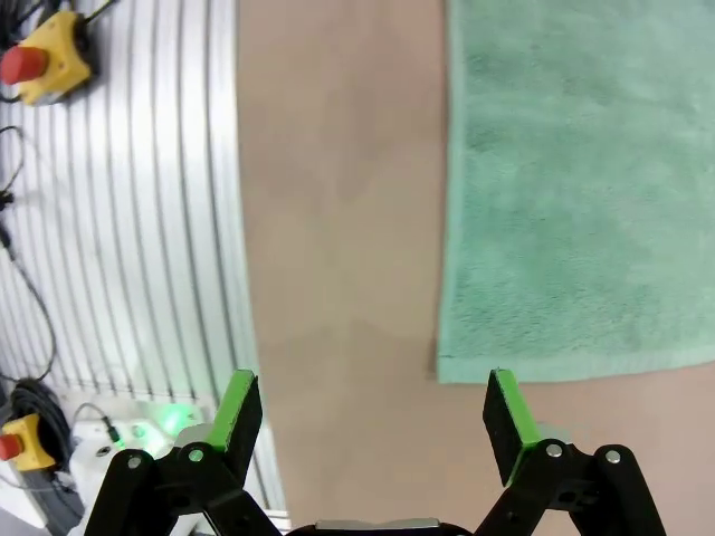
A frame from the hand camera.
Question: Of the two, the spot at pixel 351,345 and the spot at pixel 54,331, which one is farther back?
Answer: the spot at pixel 54,331

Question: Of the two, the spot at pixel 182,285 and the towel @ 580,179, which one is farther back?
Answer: the spot at pixel 182,285

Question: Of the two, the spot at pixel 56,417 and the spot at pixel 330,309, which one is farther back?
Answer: the spot at pixel 56,417

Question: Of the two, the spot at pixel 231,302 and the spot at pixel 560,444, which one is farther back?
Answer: the spot at pixel 231,302

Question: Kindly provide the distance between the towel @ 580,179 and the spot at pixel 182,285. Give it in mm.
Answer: 359mm

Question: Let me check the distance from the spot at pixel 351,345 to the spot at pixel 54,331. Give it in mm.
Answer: 432mm

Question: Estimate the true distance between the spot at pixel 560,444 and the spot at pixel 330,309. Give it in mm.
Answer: 156mm

